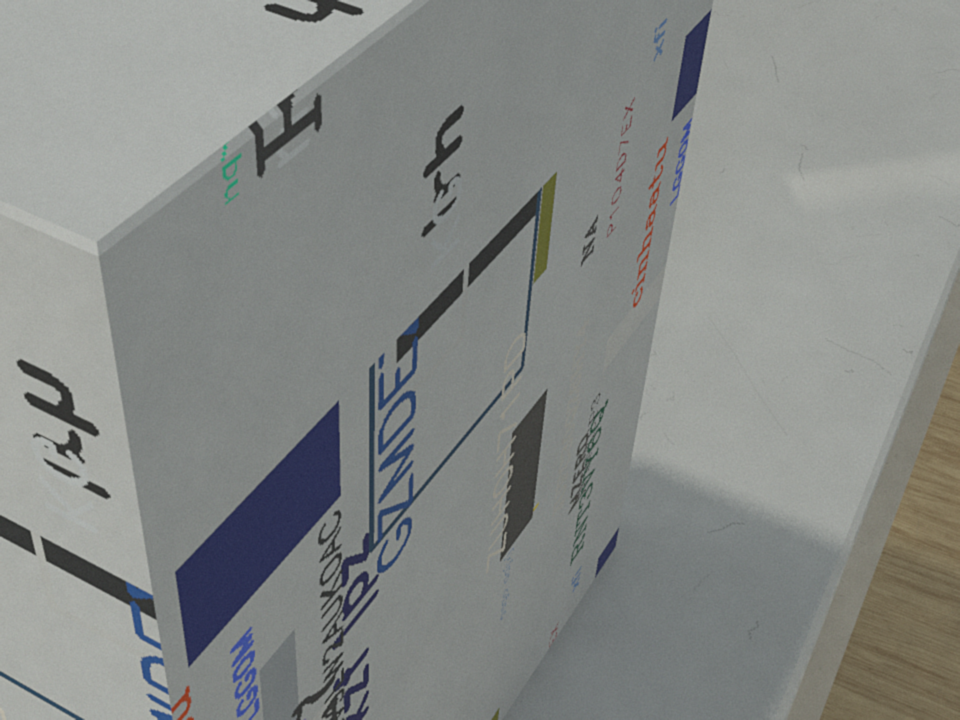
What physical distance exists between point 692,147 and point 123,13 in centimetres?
37.9

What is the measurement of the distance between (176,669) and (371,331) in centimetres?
4.9

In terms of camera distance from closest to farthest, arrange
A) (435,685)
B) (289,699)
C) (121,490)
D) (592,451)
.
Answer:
(121,490) < (289,699) < (435,685) < (592,451)

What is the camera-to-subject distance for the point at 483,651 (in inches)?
11.64

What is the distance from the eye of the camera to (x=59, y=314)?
0.449 feet

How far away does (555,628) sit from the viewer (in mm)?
347

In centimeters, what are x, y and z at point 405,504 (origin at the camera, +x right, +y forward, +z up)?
(-1.2, 22.2, -2.2)

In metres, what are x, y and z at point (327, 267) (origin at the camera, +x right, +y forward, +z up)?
(-0.018, 0.169, 0.011)

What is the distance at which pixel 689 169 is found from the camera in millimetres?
507

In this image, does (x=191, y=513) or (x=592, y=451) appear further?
(x=592, y=451)

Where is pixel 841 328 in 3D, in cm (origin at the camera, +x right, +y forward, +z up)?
(11.3, 44.6, 1.0)

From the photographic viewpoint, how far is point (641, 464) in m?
0.398

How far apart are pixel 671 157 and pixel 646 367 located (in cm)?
6.3

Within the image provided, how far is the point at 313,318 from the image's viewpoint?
17.0cm

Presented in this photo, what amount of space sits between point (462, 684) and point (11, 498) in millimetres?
145

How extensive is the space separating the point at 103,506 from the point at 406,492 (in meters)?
0.072

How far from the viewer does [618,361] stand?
12.02 inches

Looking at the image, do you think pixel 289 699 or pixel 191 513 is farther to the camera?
pixel 289 699

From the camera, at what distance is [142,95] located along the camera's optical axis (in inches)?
5.78

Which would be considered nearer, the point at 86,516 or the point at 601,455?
the point at 86,516

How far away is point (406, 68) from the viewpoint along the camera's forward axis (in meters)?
0.168

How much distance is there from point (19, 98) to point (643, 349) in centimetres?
19.6

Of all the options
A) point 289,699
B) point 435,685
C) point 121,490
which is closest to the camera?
point 121,490
